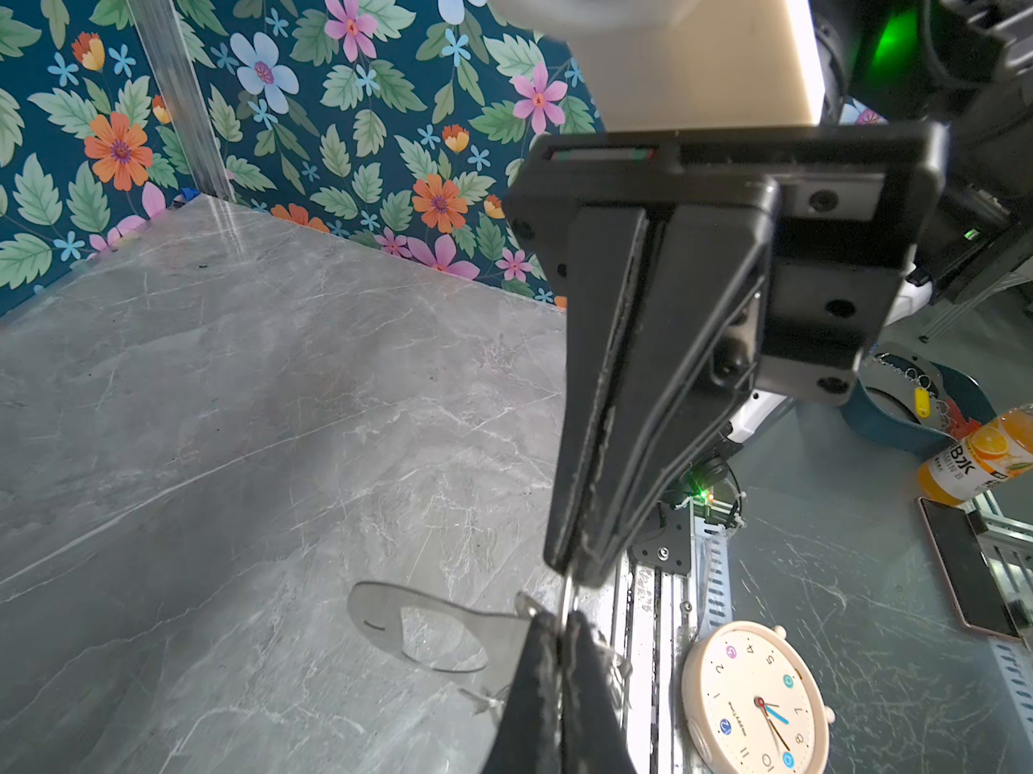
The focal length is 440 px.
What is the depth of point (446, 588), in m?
0.420
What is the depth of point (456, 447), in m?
0.511
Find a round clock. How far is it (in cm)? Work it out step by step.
Position in the image: (758, 715)
Endpoints: (682, 697), (821, 697)
Size in pixels = 821 - 682 = 139 px
Real size ~ 13.4 cm
Depth = focal length * real size / size in pixels = 440 * 13.4 / 139 = 42.4 cm
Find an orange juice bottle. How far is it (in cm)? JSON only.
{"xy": [1031, 431], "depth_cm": 52.9}
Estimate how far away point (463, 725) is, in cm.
36.1
